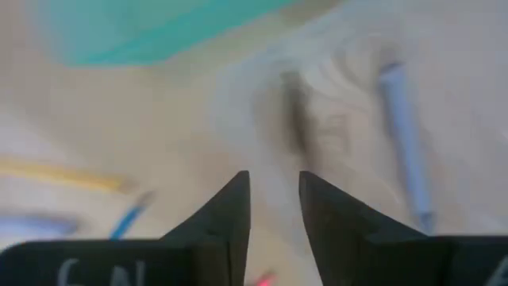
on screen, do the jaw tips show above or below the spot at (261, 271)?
above

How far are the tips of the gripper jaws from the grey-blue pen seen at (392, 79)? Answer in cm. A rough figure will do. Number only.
14

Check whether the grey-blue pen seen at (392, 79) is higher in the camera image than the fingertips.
yes

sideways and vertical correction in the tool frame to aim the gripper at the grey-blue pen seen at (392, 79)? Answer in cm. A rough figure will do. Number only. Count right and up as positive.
9, 3

